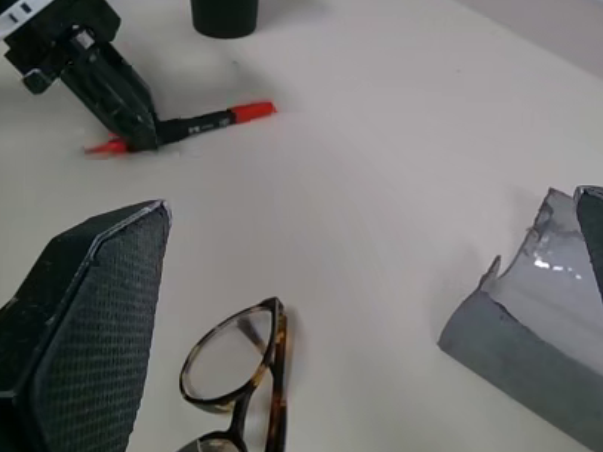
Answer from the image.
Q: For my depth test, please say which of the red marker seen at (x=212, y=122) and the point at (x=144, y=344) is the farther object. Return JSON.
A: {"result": "red marker seen at (x=212, y=122)"}
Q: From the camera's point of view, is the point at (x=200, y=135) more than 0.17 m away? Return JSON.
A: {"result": true}
